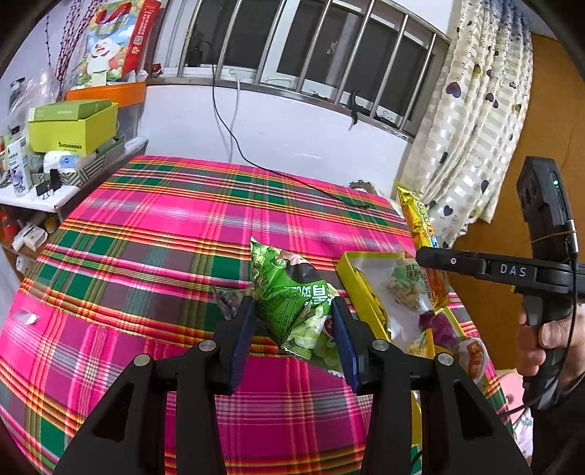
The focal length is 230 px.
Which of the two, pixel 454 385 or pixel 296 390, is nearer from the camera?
pixel 454 385

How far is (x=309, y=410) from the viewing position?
17.1 cm

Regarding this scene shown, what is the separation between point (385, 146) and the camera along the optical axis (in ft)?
2.456

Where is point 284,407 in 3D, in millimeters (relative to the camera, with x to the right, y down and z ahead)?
(-6, 150, 168)

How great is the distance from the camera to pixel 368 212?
0.546 metres

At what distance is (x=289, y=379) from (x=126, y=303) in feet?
0.635

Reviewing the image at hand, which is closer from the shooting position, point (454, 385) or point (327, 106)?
point (454, 385)

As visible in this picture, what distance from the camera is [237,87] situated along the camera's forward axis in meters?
0.591

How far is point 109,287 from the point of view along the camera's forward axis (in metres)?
0.200

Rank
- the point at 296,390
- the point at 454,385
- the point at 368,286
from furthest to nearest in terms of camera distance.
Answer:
the point at 368,286 > the point at 296,390 > the point at 454,385

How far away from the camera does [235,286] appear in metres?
0.265

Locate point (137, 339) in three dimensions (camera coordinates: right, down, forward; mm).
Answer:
(-154, 94, 173)

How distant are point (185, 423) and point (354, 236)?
0.423 metres

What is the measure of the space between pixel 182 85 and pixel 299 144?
18.64 inches

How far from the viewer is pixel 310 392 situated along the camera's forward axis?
186mm

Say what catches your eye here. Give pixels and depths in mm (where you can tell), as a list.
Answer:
- white wall (285, 135): 711 mm
- barred window (313, 58)

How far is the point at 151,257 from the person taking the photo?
0.257 m

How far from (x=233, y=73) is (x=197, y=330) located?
779mm
